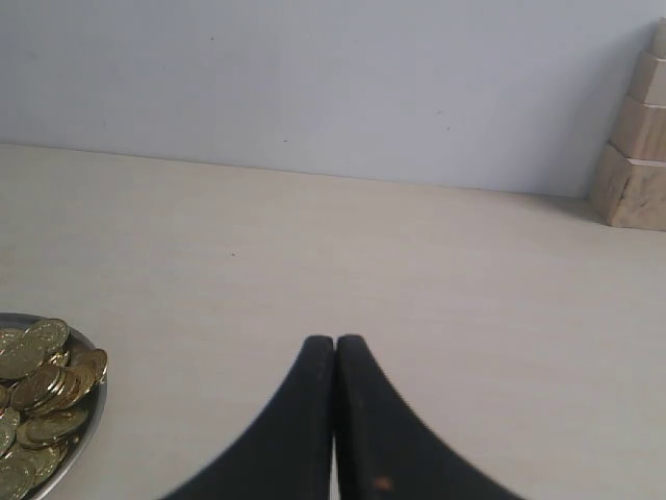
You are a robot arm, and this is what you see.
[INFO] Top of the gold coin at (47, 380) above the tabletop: 1.9 cm
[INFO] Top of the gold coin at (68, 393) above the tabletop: 1.8 cm
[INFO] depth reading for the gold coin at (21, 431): 31.1 cm
